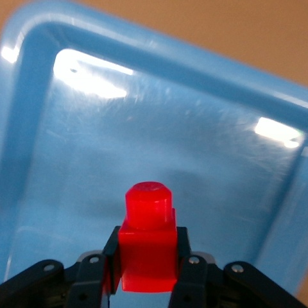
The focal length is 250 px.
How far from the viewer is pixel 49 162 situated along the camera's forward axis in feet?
0.678

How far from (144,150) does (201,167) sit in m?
0.051

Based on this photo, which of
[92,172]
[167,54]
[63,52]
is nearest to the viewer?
[167,54]

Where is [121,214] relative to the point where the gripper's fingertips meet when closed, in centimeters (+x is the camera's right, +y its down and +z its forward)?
(-2.6, -1.1, 5.4)

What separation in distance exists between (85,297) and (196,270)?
4.7 centimetres

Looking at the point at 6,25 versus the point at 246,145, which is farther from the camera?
the point at 246,145

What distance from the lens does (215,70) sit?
0.550ft

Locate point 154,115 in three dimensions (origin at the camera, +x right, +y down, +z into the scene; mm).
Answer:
(0, -31, 200)

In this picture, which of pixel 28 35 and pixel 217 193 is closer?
pixel 28 35

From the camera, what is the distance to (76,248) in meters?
0.224

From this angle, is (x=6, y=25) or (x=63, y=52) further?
(x=63, y=52)

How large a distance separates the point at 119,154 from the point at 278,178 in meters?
0.140

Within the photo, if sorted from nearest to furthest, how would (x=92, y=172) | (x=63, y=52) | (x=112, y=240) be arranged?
(x=112, y=240)
(x=63, y=52)
(x=92, y=172)

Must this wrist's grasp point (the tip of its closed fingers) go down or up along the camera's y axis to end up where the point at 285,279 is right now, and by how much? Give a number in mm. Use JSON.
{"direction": "down", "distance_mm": 43}

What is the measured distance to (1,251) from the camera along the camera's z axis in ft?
0.686

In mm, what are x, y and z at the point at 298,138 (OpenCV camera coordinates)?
(123, -13, 206)

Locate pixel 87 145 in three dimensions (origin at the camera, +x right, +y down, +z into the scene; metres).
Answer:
(-0.054, -0.007, 0.204)

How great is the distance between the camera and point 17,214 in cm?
21.2

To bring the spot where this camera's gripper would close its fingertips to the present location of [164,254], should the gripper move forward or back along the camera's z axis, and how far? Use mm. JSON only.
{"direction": "back", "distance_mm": 33}

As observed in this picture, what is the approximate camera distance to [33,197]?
0.213 metres

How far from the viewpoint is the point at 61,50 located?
18.8 cm

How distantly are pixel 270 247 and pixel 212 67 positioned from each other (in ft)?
0.548

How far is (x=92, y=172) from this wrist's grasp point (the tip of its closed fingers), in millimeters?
82

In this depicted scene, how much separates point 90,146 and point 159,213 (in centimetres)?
9.8

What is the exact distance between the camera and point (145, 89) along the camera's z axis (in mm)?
196

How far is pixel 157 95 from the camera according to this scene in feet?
0.647

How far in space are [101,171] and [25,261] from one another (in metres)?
0.111
